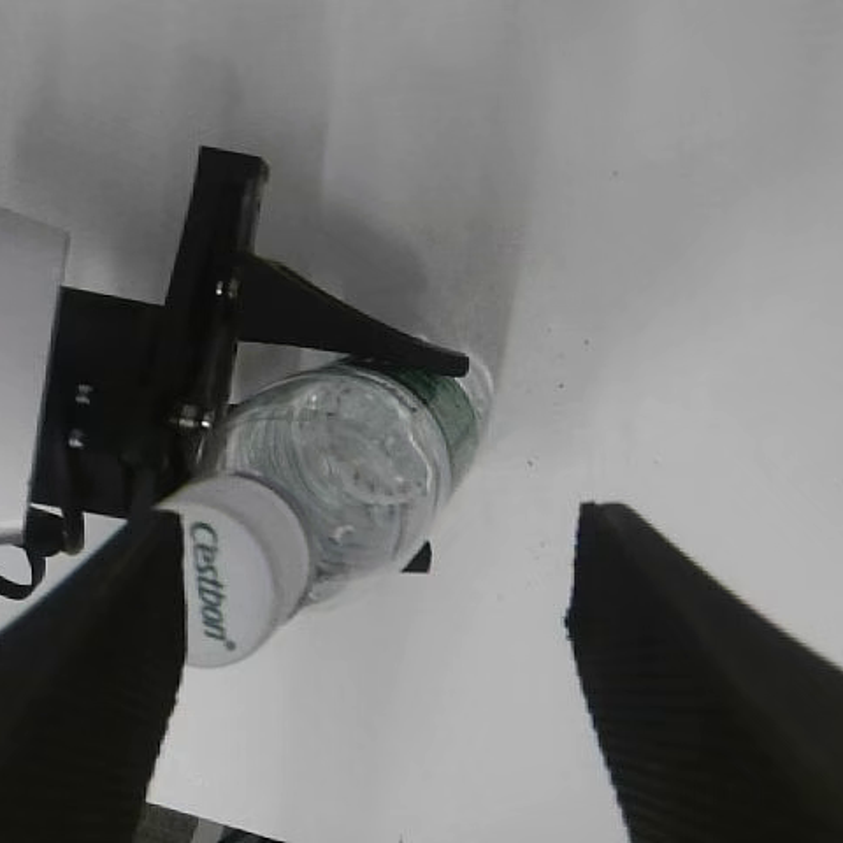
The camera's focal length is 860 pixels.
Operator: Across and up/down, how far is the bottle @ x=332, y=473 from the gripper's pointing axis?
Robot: 0.010 metres to the left, 0.028 metres down
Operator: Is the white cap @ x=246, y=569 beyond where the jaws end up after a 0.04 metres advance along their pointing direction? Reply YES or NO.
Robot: NO
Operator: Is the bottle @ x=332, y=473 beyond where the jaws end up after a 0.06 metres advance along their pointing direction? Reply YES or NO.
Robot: YES
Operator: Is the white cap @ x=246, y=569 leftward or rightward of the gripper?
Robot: left
